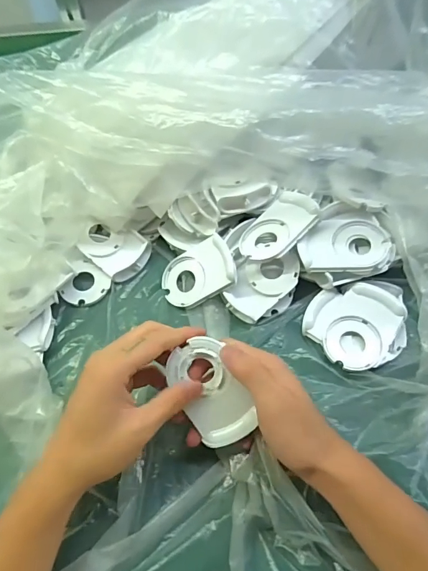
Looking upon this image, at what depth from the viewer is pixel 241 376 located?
28.1cm

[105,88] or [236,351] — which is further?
[105,88]

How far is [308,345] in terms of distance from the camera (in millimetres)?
386

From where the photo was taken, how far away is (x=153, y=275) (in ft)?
1.465

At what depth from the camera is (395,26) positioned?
415 mm

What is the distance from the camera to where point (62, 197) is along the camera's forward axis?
408 mm

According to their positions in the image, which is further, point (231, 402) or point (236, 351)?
point (231, 402)

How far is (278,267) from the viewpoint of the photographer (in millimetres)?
409

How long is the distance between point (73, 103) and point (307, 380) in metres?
0.336

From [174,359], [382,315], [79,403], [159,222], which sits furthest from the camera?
[159,222]

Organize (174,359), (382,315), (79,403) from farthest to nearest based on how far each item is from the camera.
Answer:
1. (382,315)
2. (174,359)
3. (79,403)

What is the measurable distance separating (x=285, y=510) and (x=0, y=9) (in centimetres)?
128.3

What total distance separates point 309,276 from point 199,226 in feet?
0.416

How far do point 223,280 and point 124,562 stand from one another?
241mm

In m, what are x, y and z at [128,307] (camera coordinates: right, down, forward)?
(-0.089, 0.023, 0.425)

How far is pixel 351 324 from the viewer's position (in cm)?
38.3

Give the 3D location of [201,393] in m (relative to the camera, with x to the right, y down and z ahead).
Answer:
(-0.010, 0.082, 0.310)

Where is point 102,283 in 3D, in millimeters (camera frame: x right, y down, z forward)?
(-120, -2, 437)

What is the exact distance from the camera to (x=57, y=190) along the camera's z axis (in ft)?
1.325

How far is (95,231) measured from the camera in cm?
47.4

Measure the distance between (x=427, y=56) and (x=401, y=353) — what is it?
30.1 centimetres

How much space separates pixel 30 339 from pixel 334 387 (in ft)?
0.953

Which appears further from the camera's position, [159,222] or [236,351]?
[159,222]
